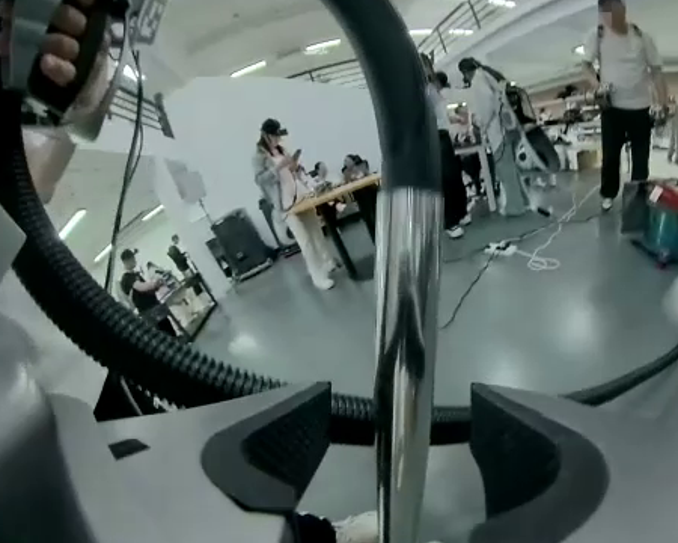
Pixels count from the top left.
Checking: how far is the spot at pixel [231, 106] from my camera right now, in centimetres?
365.0 cm
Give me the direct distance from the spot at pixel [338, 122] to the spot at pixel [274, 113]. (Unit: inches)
47.2 in
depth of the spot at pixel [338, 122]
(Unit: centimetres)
407.7 cm
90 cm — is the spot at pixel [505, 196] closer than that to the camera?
Nope
